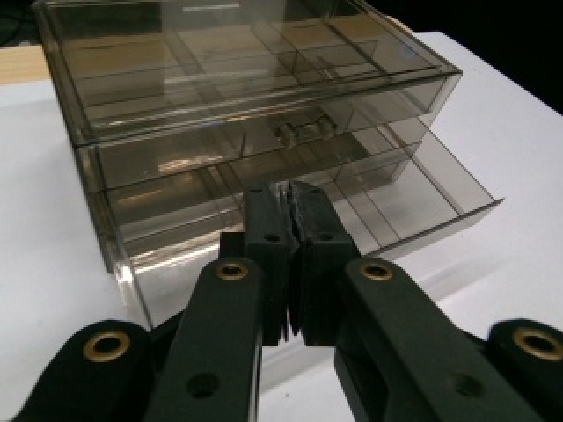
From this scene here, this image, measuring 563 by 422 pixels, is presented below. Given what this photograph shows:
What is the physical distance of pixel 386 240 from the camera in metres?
0.283

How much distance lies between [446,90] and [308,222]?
0.694 feet

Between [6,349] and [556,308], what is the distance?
0.346m

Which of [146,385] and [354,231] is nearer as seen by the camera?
[146,385]

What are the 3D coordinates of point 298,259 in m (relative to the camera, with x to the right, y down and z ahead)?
(0.004, 0.011, 0.090)

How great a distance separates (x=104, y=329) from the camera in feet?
0.203

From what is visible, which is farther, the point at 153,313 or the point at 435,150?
the point at 435,150

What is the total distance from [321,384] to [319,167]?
0.427 feet

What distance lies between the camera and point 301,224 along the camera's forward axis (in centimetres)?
9.3

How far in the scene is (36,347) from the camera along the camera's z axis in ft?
0.629

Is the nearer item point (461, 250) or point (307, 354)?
point (307, 354)

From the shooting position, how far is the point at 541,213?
0.340 metres

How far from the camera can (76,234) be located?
23.8 centimetres

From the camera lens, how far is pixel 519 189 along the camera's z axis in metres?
0.355

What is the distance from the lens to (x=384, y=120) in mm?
250

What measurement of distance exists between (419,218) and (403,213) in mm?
13

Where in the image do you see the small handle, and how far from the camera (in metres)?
(301, 132), 0.210 metres

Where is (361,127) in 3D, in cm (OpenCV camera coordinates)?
(5.0, -5.2, 24.4)
